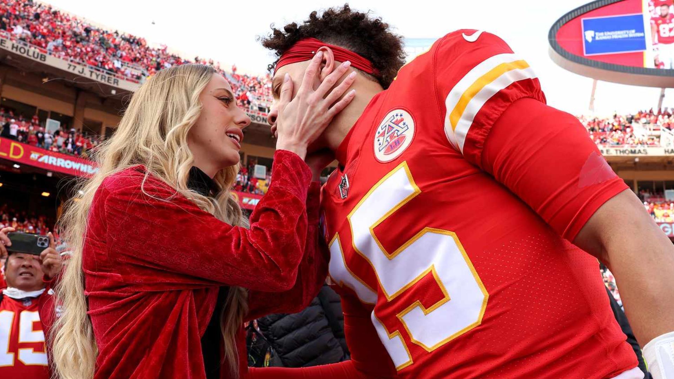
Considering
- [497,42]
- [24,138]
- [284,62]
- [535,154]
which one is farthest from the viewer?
[24,138]

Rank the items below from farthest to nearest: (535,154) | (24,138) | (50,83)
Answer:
1. (50,83)
2. (24,138)
3. (535,154)

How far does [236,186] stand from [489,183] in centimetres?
2174

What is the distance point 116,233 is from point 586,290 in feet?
4.25

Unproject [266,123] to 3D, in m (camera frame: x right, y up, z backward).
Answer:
(-3.39, 3.15, -25.38)

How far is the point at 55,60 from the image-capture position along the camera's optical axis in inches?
795

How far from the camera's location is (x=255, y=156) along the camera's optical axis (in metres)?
27.7

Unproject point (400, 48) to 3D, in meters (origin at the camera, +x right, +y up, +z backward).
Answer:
(0.24, 0.54, -2.03)

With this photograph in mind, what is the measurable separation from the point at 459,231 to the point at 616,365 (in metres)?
0.41

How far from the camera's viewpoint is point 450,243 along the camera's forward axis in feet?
4.00

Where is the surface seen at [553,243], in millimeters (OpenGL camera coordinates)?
(458, -115, -1124)

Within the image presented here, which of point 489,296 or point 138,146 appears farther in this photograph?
point 138,146

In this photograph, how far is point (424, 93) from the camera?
1.29 m

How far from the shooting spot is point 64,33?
2272 centimetres

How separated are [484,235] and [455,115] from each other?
10.7 inches

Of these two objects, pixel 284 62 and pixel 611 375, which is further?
pixel 284 62

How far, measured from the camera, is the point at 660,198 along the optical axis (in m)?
27.9

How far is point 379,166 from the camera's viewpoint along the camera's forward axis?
1.39 m

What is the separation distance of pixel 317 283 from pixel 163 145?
2.47 ft

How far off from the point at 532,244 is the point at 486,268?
11 cm

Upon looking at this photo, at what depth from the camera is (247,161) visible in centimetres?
2739

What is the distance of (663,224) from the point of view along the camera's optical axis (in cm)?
2438

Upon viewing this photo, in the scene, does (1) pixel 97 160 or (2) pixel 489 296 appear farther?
(1) pixel 97 160
